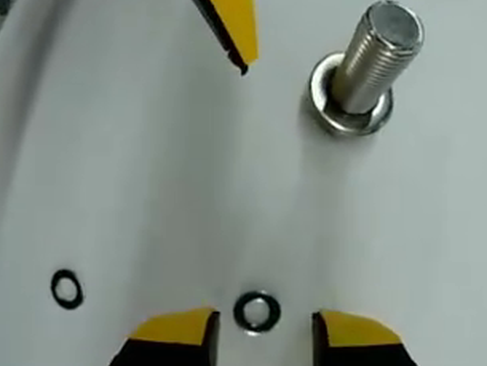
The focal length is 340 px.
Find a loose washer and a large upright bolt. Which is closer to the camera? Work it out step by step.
Loose washer: pixel (256, 310), depth ≈ 13.2 cm
Large upright bolt: pixel (371, 61), depth ≈ 9.3 cm
Comparison: 9.3 < 13.2
Answer: large upright bolt
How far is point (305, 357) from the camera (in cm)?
12.7
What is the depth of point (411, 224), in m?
0.14
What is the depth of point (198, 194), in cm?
14.2
